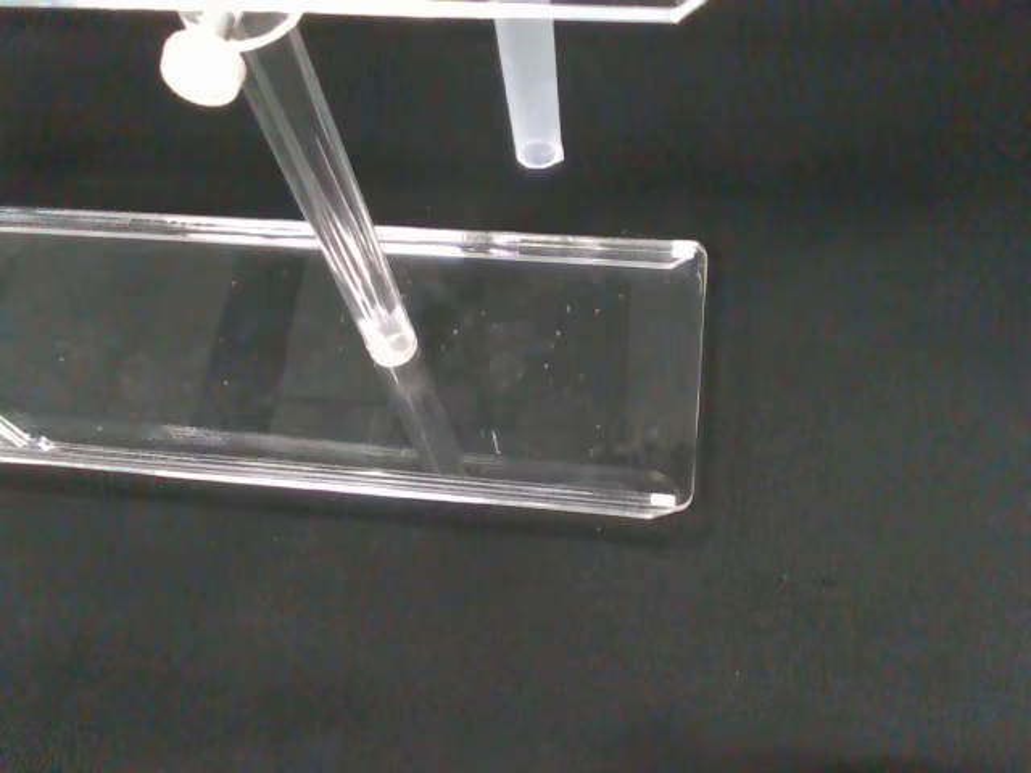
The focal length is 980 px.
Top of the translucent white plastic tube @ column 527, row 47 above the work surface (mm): 144
